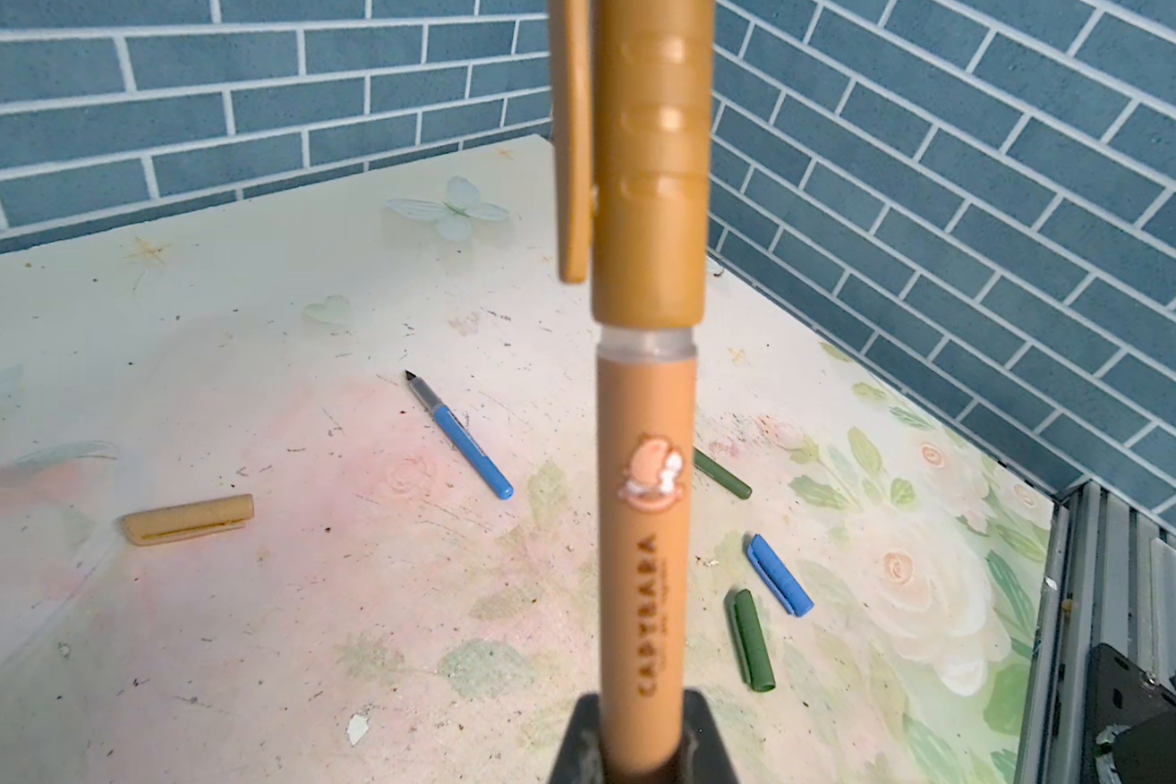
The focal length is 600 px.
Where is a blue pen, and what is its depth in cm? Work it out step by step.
Location: (417, 385)
Edges: (406, 371), (510, 498)
Apparent span = √((510 - 406)² + (498 - 371)²) = 164 px
Actual span ≈ 12.1 cm
Depth = focal length · actual span / apparent span = 600 · 12.1 / 164 = 44.3 cm
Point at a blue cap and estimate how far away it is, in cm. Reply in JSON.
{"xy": [762, 557], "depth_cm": 42.3}
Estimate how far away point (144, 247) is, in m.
0.452
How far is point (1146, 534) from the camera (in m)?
0.594
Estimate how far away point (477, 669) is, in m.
0.327
